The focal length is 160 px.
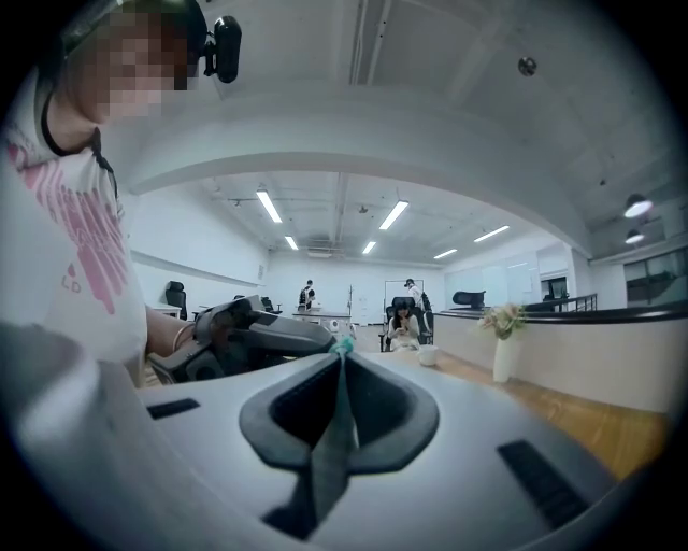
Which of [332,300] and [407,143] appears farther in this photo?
[332,300]

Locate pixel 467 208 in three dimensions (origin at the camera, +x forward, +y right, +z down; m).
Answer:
(3.240, 3.011, -1.586)

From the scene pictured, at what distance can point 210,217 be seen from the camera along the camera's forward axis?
3.055 meters

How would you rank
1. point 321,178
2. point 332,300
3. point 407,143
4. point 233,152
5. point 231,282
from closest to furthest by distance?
point 233,152 < point 407,143 < point 321,178 < point 231,282 < point 332,300

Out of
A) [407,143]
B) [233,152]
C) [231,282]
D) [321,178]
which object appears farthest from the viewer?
[231,282]

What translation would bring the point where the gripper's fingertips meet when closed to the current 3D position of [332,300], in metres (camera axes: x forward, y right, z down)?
(5.401, -0.380, 0.903)

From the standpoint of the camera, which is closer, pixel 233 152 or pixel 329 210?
pixel 233 152

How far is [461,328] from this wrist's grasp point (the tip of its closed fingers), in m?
0.985

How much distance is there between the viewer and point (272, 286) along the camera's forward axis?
552.1cm

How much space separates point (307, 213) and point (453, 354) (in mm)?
4244

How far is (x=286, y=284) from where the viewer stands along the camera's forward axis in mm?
5558

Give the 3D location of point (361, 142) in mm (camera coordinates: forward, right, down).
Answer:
(1116, 147, -1074)

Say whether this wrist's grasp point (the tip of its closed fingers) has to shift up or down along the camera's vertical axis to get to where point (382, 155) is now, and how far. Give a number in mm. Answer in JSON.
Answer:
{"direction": "up", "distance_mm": 999}

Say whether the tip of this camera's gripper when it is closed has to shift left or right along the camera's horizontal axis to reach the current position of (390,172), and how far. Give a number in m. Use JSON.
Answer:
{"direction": "right", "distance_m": 0.414}

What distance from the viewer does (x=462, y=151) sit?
4.004 feet

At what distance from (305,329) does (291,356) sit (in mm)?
26

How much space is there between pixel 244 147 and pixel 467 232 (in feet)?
18.296

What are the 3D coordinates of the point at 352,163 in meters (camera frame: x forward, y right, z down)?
(1.173, 0.067, -0.900)

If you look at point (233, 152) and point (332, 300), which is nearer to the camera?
point (233, 152)

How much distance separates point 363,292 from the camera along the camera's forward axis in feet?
18.227

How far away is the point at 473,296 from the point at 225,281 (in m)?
5.104

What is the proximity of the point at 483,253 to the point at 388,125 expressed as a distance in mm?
4993

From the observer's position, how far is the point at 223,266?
142.81 inches

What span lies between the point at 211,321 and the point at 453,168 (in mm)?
1849

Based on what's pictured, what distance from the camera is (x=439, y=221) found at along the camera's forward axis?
12.858ft

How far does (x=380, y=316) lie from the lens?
213.09 inches

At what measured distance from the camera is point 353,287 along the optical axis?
18.298 feet
